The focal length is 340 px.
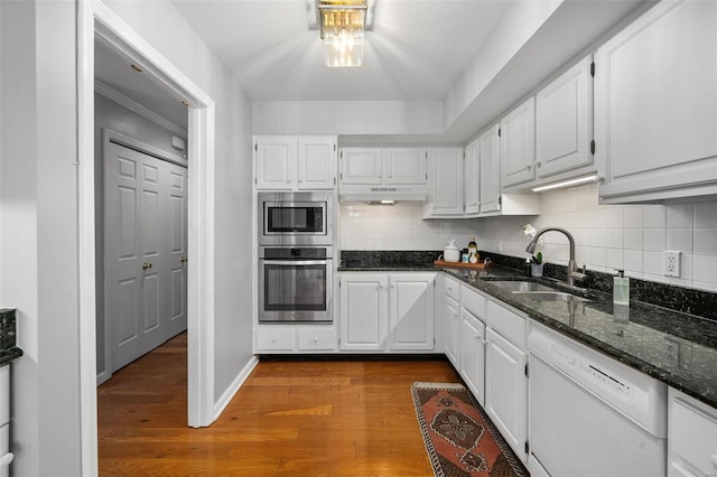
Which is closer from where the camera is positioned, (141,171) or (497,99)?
(497,99)

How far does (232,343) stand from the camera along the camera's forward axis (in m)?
2.68

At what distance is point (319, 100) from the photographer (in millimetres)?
3205

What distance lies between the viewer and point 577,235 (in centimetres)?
224

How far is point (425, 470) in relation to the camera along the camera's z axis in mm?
1803

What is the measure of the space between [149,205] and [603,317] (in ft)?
12.7

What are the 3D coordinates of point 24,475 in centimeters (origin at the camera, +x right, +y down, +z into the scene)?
(-103, 73, 104)

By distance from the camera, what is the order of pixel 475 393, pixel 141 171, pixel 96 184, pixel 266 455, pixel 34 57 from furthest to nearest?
pixel 141 171, pixel 96 184, pixel 475 393, pixel 266 455, pixel 34 57

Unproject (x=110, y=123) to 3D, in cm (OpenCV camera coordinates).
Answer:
(-215, -100, 294)

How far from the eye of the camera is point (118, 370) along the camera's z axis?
10.0 feet

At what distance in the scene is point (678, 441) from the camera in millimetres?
886

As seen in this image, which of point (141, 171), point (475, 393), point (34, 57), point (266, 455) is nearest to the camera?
point (34, 57)

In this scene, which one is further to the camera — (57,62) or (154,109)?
(154,109)

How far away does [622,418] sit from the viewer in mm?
1072

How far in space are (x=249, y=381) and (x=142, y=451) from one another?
973mm

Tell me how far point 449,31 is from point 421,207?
6.54 feet

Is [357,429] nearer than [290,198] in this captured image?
Yes

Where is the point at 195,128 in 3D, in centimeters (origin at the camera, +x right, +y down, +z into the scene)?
(-107, -72, 221)

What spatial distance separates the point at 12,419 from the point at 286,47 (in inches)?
90.6

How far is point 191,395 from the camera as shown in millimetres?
2207

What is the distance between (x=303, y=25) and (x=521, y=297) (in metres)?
2.04

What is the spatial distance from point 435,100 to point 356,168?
993mm

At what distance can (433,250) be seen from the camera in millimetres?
3826
